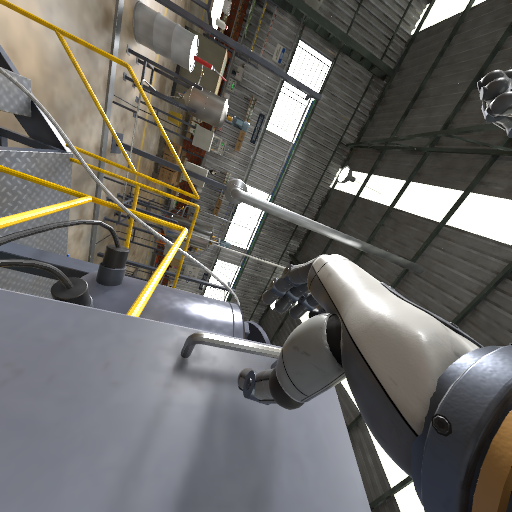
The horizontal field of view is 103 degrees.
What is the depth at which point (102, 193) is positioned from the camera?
122.25 inches

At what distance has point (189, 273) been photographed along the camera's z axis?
908.2 cm

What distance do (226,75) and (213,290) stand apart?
25.972 ft

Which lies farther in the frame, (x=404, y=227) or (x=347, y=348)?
(x=404, y=227)

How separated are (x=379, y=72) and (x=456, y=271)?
22.452 feet

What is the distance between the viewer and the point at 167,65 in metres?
3.852

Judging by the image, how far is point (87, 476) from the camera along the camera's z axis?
0.150 metres

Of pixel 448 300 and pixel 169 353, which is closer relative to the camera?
pixel 169 353

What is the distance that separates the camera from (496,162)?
13.326 feet

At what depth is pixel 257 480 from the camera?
186 millimetres

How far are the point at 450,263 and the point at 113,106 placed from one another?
21.993 feet

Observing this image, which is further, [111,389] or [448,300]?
[448,300]

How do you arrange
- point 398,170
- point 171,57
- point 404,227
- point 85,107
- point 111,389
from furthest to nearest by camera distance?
1. point 398,170
2. point 404,227
3. point 171,57
4. point 85,107
5. point 111,389

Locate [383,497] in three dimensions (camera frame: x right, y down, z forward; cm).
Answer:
(253.2, 479.7, 398.8)

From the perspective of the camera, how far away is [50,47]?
1662 millimetres

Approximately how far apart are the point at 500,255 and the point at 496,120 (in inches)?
222.16

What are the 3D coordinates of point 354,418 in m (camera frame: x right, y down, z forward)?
(2.667, 4.399, 5.436)

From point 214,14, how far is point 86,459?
415.9cm

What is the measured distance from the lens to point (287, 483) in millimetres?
193

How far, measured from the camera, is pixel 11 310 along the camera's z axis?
204mm

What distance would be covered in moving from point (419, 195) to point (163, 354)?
6.822m

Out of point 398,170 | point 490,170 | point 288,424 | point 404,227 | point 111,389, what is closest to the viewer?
point 111,389

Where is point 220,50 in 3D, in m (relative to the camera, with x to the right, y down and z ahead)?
(-0.750, -4.344, 4.244)
